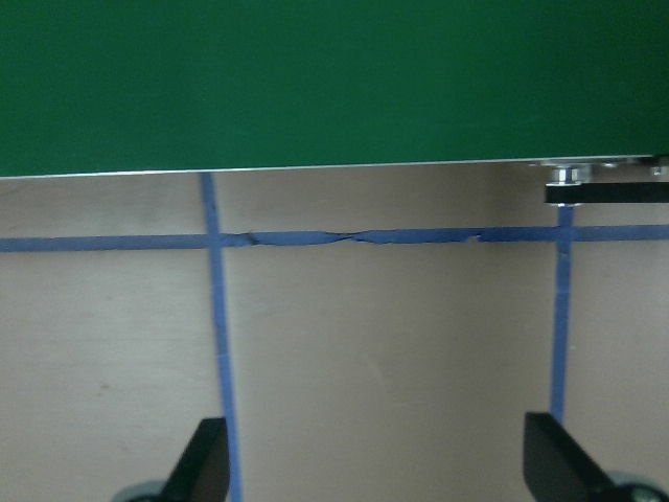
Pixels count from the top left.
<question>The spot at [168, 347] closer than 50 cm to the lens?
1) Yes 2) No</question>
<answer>1) Yes</answer>
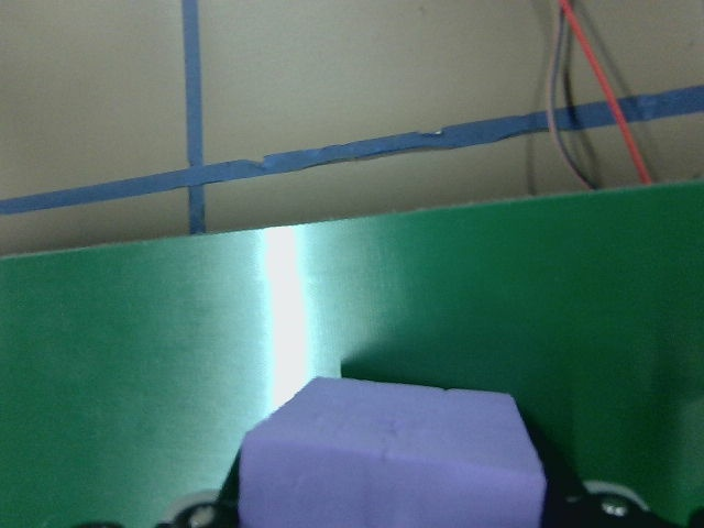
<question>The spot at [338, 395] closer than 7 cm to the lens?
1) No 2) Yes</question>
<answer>1) No</answer>
